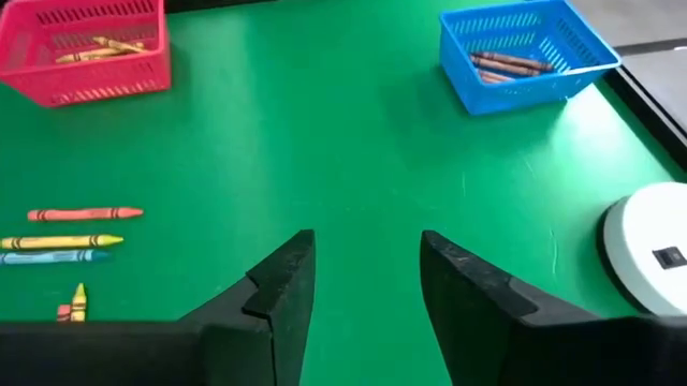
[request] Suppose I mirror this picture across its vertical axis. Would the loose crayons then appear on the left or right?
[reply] Right
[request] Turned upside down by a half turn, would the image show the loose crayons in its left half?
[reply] No
